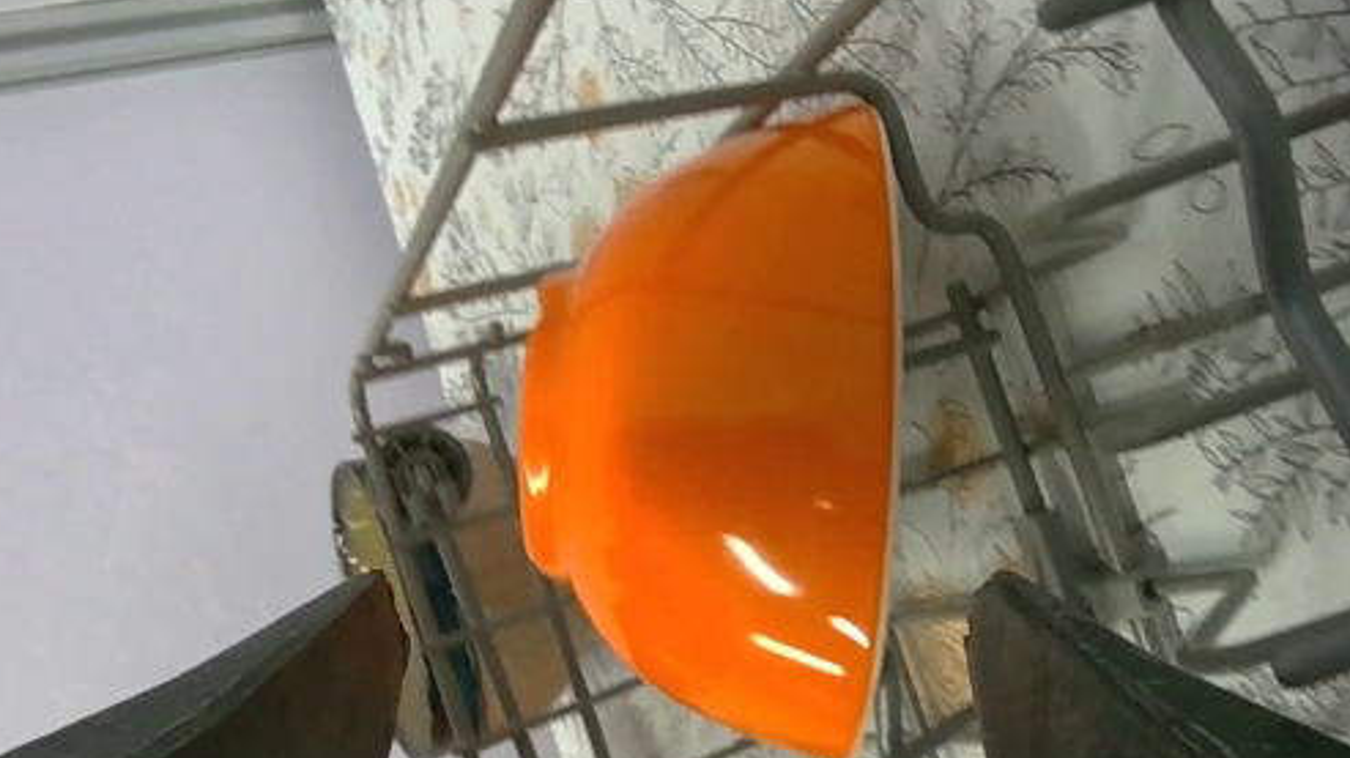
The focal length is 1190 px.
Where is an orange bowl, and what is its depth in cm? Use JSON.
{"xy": [716, 362], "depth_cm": 17.0}
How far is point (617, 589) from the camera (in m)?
0.187
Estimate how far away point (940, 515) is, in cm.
25.5
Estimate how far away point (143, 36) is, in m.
0.609
